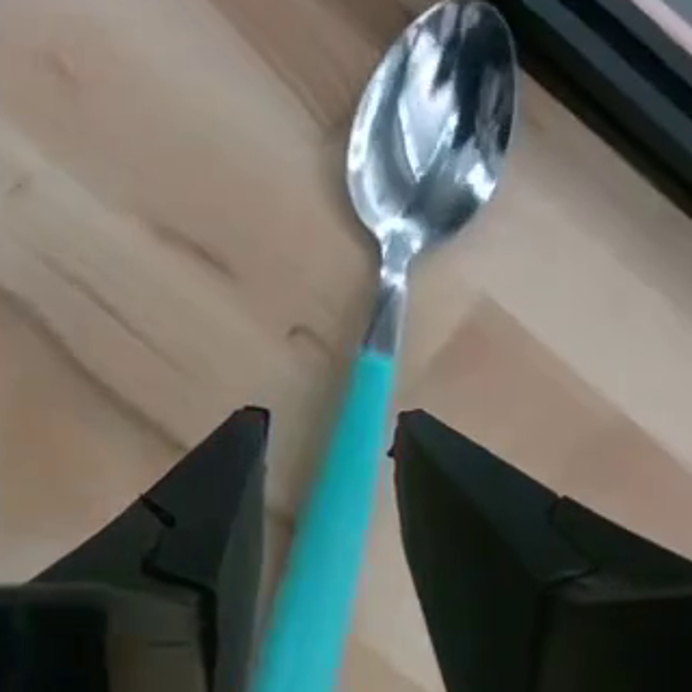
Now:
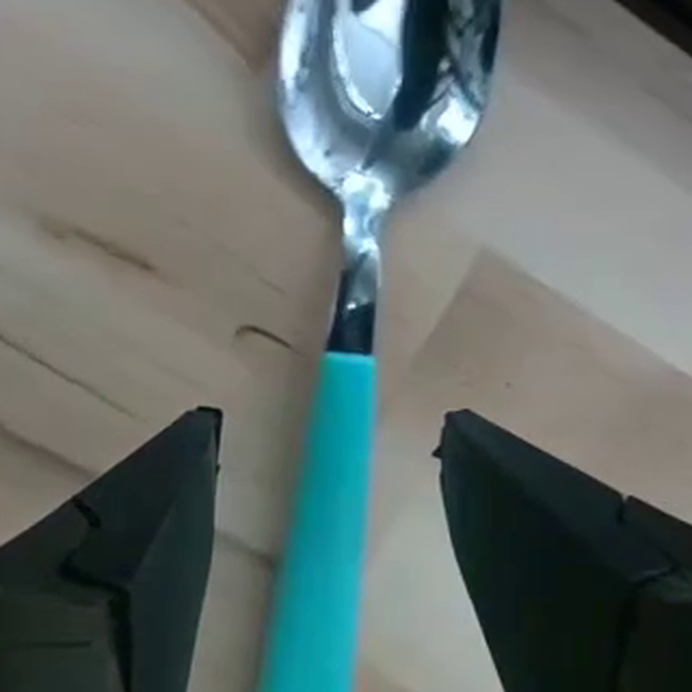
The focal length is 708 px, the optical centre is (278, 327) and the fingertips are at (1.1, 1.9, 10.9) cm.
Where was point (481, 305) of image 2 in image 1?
[478, 341]
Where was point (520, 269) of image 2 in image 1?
[510, 317]
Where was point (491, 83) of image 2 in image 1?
[504, 164]
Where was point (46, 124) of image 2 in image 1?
[171, 154]
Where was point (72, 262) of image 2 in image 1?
[174, 260]
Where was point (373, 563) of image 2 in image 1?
[370, 548]
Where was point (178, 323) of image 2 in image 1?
[245, 317]
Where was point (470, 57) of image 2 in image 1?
[490, 141]
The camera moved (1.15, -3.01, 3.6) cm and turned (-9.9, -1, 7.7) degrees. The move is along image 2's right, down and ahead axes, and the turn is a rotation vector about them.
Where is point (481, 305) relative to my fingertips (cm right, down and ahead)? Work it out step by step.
Match in image 1: (478, 341)
Lens distortion: small
Corrected for the turn = (478, 341) rotated by (9.9, 1, -7.7) degrees = (486, 189)
Shift in y = 189 - 305 = -116 px
Pixels from centre = 189 - 327 = -138 px
Depth = (focal length * move down - pixels from centre * move ahead) / shift = (708 * (-3.01) - (-138) * 3.6) / (-116) = (-2131.08 - (-496.8)) / (-116) = -1634.28 / (-116) = 14.1 cm
Right of the camera = (x - centre x) * depth / focal length = (481 - 278) * 14.1 / 708 = 4.0 cm
Down from the camera = (y - centre y) * depth / focal length = (305 - 327) * 14.1 / 708 = -0.4 cm
From the fingertips = (right, down, depth) - fingertips = (4.0, -0.4, 14.1) - (1.1, 1.9, 10.9) = (2.9, -2.3, 3.2) cm
Between the fingers? no
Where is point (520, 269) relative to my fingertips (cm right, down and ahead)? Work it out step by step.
Match in image 1: (510, 317)
Lens distortion: small
Corrected for the turn = (510, 317) rotated by (9.9, 1, -7.7) degrees = (517, 160)
Shift in y = 160 - 269 = -109 px
Pixels from centre = 160 - 327 = -167 px
Depth = (focal length * move down - pixels from centre * move ahead) / shift = (708 * (-3.01) - (-167) * 3.6) / (-109) = (-2131.08 - (-601.2)) / (-109) = -1529.88 / (-109) = 14.0 cm
Right of the camera = (x - centre x) * depth / focal length = (520 - 278) * 14.0 / 708 = 4.8 cm
Down from the camera = (y - centre y) * depth / focal length = (269 - 327) * 14.0 / 708 = -1.1 cm
From the fingertips = (right, down, depth) - fingertips = (4.8, -1.1, 14.0) - (1.1, 1.9, 10.9) = (3.7, -3.0, 3.1) cm
Between the fingers? no
